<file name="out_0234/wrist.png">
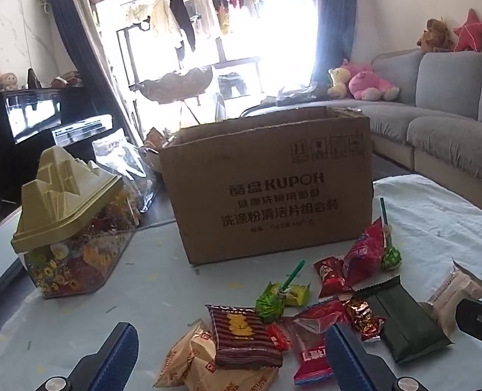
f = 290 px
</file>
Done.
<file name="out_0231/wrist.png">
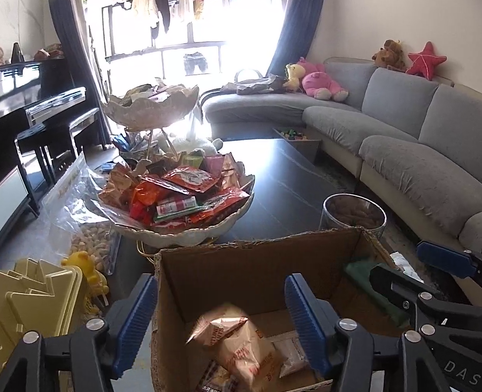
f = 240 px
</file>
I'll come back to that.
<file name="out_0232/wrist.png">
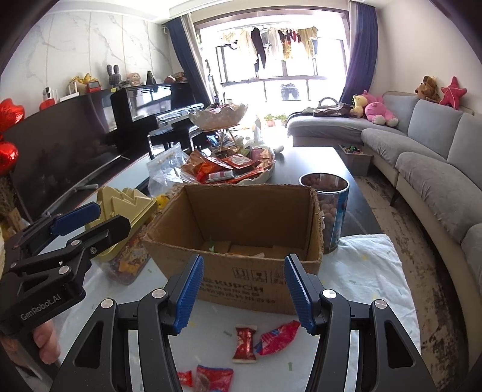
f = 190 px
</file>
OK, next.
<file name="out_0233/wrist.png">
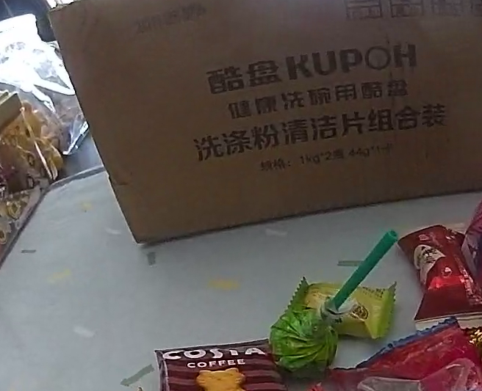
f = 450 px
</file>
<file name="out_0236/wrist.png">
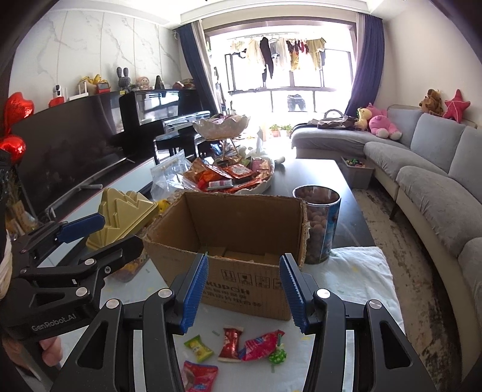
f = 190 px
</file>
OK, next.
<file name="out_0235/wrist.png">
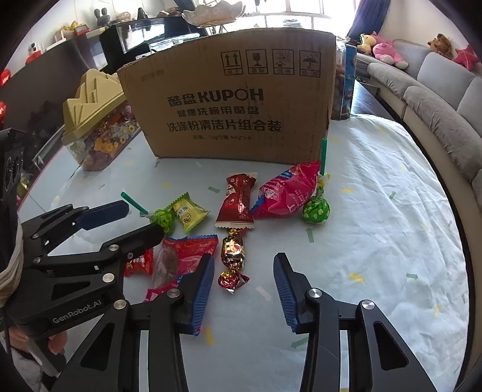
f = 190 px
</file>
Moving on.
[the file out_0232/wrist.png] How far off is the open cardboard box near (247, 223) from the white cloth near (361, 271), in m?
Around 0.25 m, point to point.

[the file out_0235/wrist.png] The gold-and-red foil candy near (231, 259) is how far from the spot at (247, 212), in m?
Roughly 0.04 m in a straight line.

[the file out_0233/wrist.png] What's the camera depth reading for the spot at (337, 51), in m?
I'd say 0.21 m.

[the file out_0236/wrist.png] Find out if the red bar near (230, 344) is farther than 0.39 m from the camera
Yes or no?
no

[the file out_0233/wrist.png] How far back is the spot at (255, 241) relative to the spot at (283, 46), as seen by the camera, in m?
By about 0.04 m.

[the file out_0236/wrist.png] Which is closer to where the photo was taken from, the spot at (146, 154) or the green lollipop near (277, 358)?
Looks like the green lollipop near (277, 358).

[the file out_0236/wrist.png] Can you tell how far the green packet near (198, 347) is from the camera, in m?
0.22 m or so.

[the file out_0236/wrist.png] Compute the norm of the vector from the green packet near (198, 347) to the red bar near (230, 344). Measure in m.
Best guess: 0.05 m.

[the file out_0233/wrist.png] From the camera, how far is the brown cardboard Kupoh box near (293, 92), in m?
Looks like 0.22 m.

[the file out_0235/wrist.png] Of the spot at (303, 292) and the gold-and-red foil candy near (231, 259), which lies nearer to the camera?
It's the spot at (303, 292).

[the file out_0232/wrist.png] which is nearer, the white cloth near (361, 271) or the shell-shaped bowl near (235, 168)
Going with the white cloth.

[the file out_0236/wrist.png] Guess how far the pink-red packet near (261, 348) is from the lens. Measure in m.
Roughly 0.20 m.

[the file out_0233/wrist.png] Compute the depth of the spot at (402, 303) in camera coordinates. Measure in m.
It's 0.18 m away.

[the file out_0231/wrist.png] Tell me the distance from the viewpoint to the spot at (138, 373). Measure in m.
The depth is 0.22 m.

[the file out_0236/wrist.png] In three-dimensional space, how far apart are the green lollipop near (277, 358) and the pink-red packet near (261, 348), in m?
My estimate is 0.03 m.

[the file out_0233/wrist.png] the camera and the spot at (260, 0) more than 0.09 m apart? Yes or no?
yes

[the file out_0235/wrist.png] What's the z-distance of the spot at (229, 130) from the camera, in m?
Somewhere near 0.19 m.

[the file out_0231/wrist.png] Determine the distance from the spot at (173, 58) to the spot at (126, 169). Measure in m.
Around 3.83 m, point to point.

